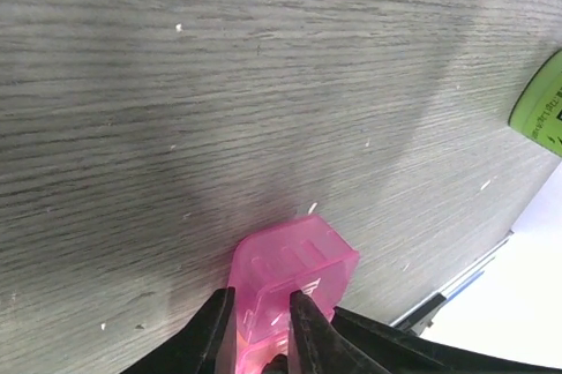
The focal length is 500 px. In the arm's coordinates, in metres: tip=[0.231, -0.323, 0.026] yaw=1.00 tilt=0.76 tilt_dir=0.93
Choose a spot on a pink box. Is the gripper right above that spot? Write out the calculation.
Pink box: pixel (292, 257)
Spot straight below the gripper: (255, 296)
Offset right in the picture ~ 0.013 m
Offset up in the picture ~ 0.012 m
Picture right, in the arm's axes = (cos(yaw), sin(yaw)) = (cos(1.00), sin(1.00)) = (0.540, 0.841)
Picture up, in the arm's axes = (-sin(yaw), cos(yaw)) = (-0.841, 0.540)
Move = offset right * picture right + offset up * picture up = 0.013 * (0.540, 0.841) + 0.012 * (-0.841, 0.540) = (-0.003, 0.017) m
New position = tip + move = (0.231, -0.323) + (-0.003, 0.017) = (0.228, -0.306) m
Length of the move = sqrt((-0.003)**2 + 0.017**2) = 0.017 m
Lined up (within 0.02 m)? 0.017 < 0.02, so yes
